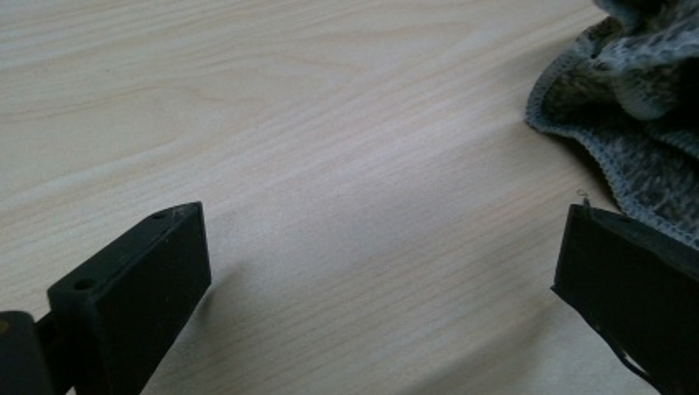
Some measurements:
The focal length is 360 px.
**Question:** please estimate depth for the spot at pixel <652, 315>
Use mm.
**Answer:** Depth: 63 millimeters.

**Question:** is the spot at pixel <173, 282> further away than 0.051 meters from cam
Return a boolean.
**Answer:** true

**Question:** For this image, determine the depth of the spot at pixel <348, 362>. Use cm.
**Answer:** About 9.2 centimeters.

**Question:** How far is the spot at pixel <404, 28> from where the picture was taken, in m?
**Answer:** Depth: 0.153 meters.

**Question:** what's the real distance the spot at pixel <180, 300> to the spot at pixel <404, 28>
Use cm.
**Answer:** Approximately 13.6 centimeters.

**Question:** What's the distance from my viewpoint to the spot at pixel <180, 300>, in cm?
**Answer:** Estimated at 7.5 centimeters.

